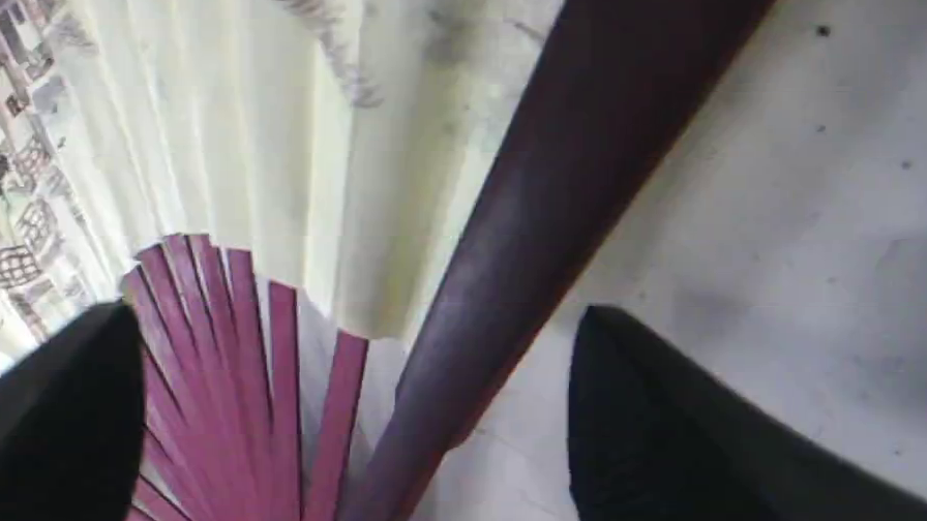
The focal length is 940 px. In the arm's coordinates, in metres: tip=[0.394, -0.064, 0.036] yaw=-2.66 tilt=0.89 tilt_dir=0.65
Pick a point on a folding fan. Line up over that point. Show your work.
Folding fan: at (218, 21)
Spot straight below the gripper: (513, 291)
Error right in the picture: about -0.078 m
Error up in the picture: about 0.018 m
Picture right, in the arm's axes = (cos(yaw), sin(yaw)) = (cos(-2.66), sin(-2.66)) = (-0.886, -0.463)
Picture up, in the arm's axes = (-sin(yaw), cos(yaw)) = (0.463, -0.886)
Move = error right * picture right + error up * picture up = -0.078 * (-0.886, -0.463) + 0.018 * (0.463, -0.886) = (0.077, 0.020) m
New position = tip + move = (0.394, -0.064) + (0.077, 0.020) = (0.471, -0.044) m
Distance to move = sqrt(0.077^2 + 0.020^2) = 0.080 m
Already lined up (within 0.02 m)? 0.080 >= 0.02, so no
